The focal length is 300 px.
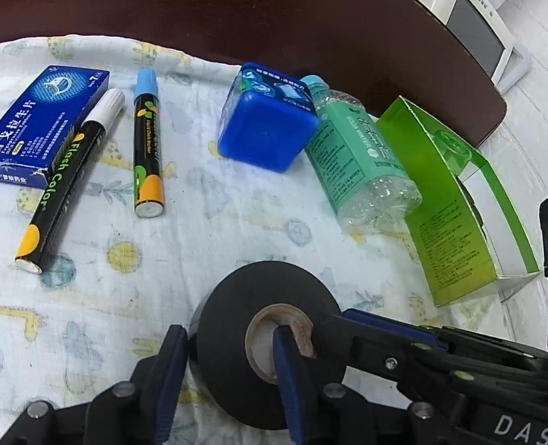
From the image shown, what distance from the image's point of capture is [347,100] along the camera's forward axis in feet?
0.748

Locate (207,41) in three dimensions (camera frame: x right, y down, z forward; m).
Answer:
(-0.050, -0.155, 0.213)

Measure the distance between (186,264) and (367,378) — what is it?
127 millimetres

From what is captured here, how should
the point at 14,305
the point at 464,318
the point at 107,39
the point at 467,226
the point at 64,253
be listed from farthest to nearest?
1. the point at 464,318
2. the point at 467,226
3. the point at 107,39
4. the point at 64,253
5. the point at 14,305

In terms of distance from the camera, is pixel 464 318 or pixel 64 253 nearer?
pixel 64 253

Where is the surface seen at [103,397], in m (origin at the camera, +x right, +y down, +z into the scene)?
(-0.046, 0.047, 0.060)

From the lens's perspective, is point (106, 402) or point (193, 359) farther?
point (193, 359)

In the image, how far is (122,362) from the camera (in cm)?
10.4

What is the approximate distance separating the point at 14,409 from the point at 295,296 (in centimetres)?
13.7

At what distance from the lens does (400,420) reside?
0.064 metres

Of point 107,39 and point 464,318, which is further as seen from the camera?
point 464,318

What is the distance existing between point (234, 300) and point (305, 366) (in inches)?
1.65

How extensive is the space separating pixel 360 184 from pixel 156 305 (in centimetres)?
14.5

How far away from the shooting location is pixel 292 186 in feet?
0.703

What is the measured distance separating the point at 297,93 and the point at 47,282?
0.604 ft

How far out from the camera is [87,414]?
0.171 feet

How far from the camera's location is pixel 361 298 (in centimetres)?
18.8

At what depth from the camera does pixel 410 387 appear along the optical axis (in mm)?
82

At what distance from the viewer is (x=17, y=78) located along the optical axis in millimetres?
151

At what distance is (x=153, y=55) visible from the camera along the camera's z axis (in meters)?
0.197

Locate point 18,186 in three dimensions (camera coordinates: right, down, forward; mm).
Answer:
(-141, -26, 119)

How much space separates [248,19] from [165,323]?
234 mm

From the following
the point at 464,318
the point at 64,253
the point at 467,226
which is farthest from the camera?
the point at 464,318
